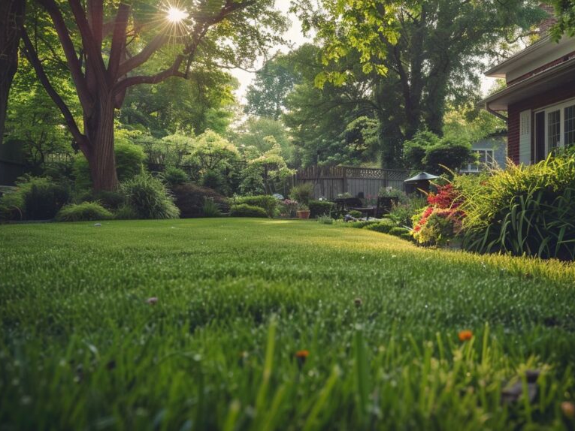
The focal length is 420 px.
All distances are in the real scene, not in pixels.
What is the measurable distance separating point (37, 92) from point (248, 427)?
22490mm

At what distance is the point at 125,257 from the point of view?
150 inches

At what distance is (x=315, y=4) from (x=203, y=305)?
7974 mm

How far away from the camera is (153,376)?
3.45 ft

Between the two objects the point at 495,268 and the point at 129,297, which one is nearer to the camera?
the point at 129,297

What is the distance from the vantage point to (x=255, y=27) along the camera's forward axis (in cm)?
1692

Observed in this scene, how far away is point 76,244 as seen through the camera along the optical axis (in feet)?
16.2

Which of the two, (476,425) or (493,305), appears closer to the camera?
(476,425)

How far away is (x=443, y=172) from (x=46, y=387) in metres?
22.1

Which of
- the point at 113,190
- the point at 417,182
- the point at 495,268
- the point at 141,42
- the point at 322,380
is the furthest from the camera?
the point at 141,42

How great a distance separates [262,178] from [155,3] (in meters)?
10.7

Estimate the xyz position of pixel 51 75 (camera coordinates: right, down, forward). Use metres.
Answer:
(-9.17, -5.48, 17.01)

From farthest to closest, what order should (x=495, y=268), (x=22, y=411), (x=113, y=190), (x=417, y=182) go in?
(x=417, y=182) > (x=113, y=190) > (x=495, y=268) > (x=22, y=411)

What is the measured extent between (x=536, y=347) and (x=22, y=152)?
24568 millimetres

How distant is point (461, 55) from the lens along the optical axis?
2789 cm

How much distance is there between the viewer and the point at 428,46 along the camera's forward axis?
27.2 meters

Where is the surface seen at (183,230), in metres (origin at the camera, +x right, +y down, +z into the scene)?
(-1.86, 0.27, 7.70)

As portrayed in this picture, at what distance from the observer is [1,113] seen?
1145 centimetres

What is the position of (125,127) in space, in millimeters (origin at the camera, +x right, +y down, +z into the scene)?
(-11818, -6504, 31646)

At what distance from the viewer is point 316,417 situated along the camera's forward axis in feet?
2.79

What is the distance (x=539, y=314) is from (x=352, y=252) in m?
2.44

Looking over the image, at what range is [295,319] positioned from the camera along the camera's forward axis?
1716mm

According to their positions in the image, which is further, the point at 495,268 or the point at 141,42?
the point at 141,42
